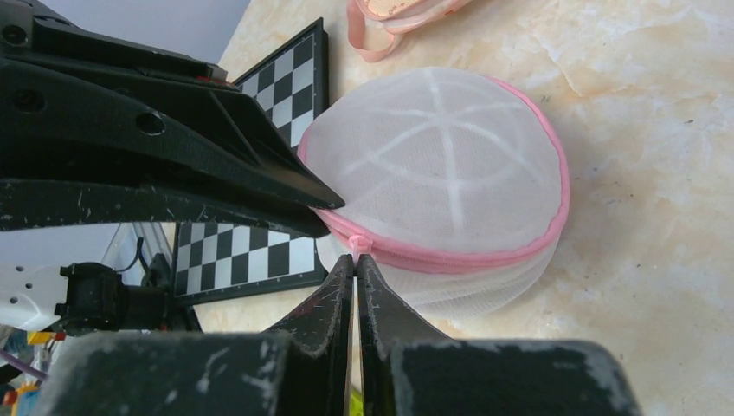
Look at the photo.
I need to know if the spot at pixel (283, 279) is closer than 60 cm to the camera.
Yes.
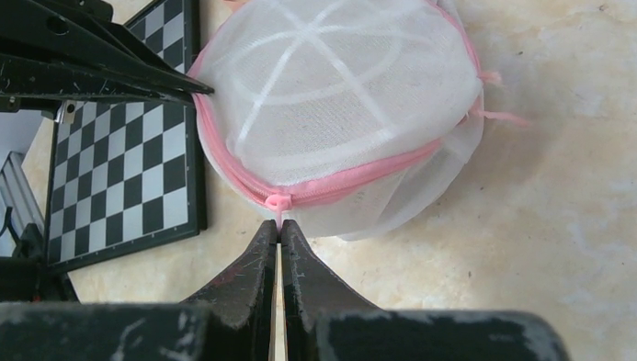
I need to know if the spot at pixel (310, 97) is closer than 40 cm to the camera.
Yes.
